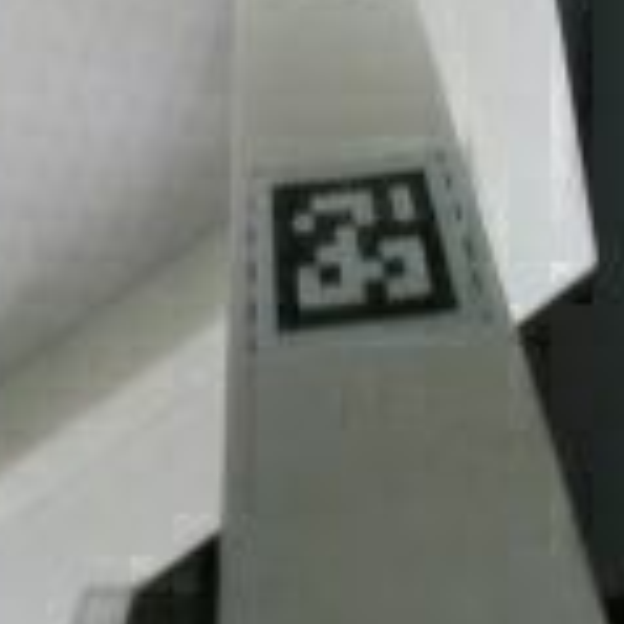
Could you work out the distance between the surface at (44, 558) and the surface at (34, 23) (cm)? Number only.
6

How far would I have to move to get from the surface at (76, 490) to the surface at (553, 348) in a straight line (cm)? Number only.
12

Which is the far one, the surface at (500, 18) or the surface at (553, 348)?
surface at (553, 348)

